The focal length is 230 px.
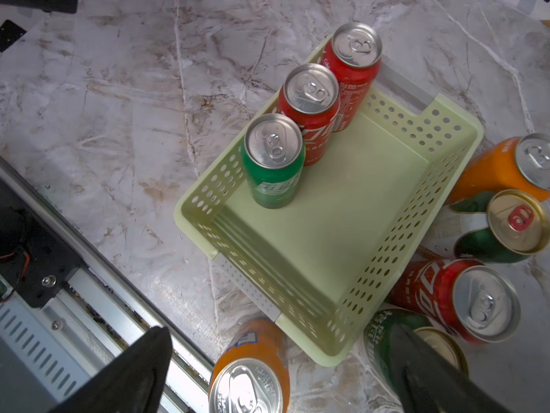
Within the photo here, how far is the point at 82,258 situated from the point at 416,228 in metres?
0.41

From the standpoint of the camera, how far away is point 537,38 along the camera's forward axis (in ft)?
1.24

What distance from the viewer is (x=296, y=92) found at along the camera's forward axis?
23.1cm

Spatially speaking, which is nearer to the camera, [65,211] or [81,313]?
[81,313]

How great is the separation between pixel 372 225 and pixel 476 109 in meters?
0.25

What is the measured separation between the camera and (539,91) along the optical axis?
356 mm

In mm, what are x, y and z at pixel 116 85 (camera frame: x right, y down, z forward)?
(-252, -180, 374)

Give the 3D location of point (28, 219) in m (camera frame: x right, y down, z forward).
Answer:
(-0.327, 0.016, 0.315)

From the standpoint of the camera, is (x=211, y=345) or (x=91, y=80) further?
(x=91, y=80)

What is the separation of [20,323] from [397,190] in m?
0.51

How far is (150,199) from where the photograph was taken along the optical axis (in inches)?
12.99

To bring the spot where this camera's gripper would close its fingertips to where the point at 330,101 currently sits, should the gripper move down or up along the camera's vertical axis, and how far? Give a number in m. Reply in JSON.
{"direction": "up", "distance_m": 0.148}

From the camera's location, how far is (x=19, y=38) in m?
0.41

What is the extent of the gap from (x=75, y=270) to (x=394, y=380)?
374mm

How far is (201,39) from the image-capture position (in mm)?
393

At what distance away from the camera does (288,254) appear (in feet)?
1.00

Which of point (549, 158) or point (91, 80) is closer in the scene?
point (549, 158)

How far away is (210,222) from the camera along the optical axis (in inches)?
12.43

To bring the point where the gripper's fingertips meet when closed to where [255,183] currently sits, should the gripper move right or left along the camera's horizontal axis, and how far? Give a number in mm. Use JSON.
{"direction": "left", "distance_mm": 23}

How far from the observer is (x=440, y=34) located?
0.39 meters

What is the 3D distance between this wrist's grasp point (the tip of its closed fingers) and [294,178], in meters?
0.16

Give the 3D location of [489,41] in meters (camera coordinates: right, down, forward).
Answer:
(0.362, -0.258, 0.379)

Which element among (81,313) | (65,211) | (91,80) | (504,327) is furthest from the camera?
(91,80)

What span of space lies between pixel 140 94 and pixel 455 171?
445 millimetres

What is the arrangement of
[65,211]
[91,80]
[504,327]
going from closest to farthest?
1. [504,327]
2. [65,211]
3. [91,80]

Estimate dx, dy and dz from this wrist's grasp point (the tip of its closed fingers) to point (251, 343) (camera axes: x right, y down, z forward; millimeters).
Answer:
(-23, 56, 99)

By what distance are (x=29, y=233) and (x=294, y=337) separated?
0.36m
